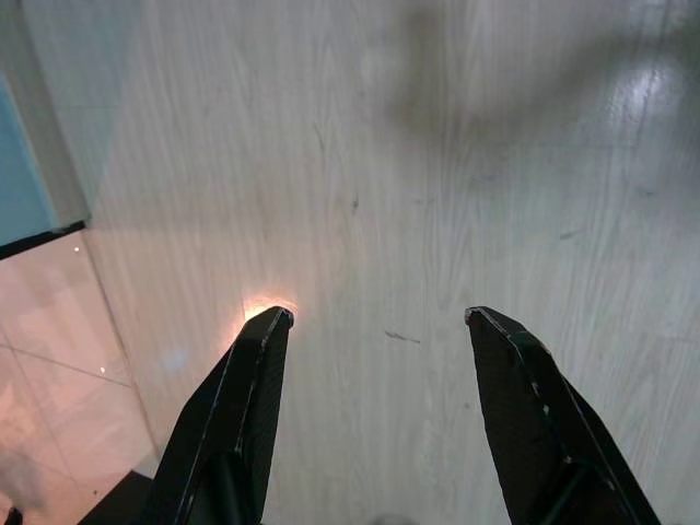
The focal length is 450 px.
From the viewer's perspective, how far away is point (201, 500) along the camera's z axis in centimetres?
6.1

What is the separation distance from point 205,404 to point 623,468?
2.57 inches

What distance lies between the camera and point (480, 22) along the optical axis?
33.1 centimetres

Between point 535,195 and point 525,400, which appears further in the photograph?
point 535,195

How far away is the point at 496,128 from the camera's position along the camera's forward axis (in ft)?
1.180

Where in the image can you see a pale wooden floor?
(438, 165)

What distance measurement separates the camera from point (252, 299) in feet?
1.906

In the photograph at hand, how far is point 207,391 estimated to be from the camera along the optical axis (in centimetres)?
7.5

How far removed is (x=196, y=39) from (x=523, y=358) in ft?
1.560

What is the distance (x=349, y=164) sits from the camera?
43.6 centimetres

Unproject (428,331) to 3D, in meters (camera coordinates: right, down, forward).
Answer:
(0.083, 0.077, 0.481)

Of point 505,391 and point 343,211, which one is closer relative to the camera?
point 505,391

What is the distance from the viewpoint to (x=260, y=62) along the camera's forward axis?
426 mm

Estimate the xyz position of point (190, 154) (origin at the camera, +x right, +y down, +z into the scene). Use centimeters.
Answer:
(-18.8, -12.5, 52.0)

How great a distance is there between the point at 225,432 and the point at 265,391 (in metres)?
0.013

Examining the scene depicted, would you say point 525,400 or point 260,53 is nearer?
point 525,400

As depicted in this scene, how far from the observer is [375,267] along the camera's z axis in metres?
0.479
